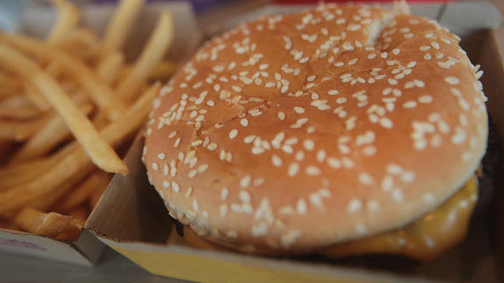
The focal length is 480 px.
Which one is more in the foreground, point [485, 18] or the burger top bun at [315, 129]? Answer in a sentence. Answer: Between the burger top bun at [315, 129] and point [485, 18], the nearer to the camera turns out to be the burger top bun at [315, 129].
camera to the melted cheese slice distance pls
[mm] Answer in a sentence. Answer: From where the picture was taken, the melted cheese slice is about 129 mm away.
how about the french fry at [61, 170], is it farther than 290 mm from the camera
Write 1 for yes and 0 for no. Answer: 0
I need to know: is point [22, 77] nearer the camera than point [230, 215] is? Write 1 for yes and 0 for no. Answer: 0
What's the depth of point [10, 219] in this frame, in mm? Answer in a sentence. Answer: The depth of point [10, 219] is 182 mm.
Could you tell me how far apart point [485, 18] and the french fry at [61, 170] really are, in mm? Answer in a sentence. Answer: The distance separating point [485, 18] and the french fry at [61, 170] is roughly 165 mm.
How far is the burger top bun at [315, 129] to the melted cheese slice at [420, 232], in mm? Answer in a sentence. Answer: The direct distance between the burger top bun at [315, 129] and the melted cheese slice at [420, 232] works out to 39 mm.
